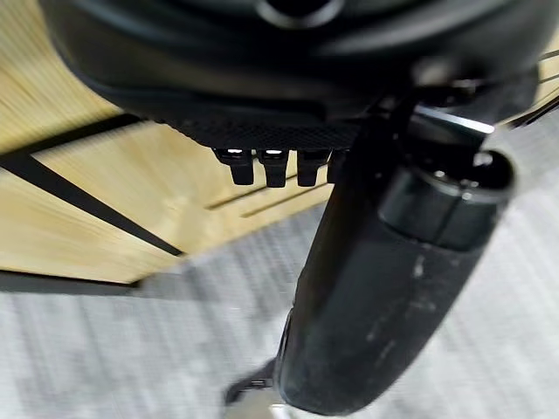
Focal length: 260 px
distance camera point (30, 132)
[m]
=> 0.120
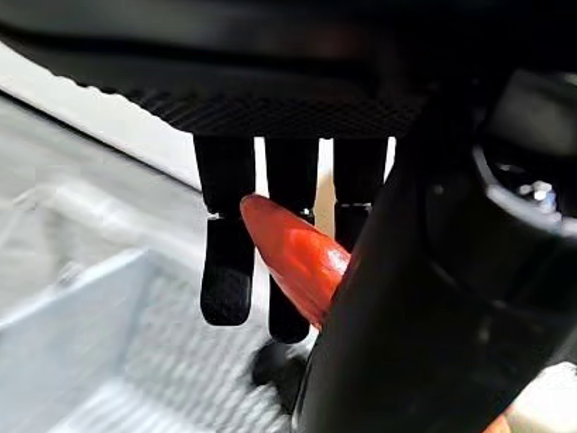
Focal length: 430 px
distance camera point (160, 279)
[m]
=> 0.494
